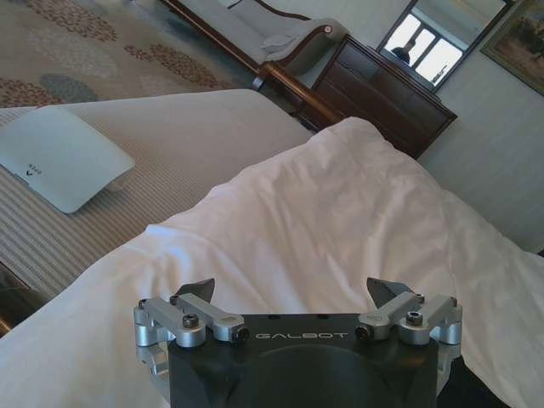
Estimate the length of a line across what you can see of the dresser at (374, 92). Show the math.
Physical size ≈ 108.7 cm
Edges: (329, 62), (438, 135)
Apparent size = √((438 − 329)² + (135 − 62)²) = 131 px
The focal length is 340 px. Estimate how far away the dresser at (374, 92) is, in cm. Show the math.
Distance from the camera = focal length × physical size ÷ apparent size = 340 × 108.7 ÷ 131 = 282.1 cm
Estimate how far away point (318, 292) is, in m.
0.456
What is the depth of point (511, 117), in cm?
288.0
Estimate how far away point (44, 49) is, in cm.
166.9
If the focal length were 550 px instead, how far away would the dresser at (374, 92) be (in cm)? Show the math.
Distance from the camera = focal length × physical size ÷ apparent size = 550 × 108.7 ÷ 131 = 456.4 cm
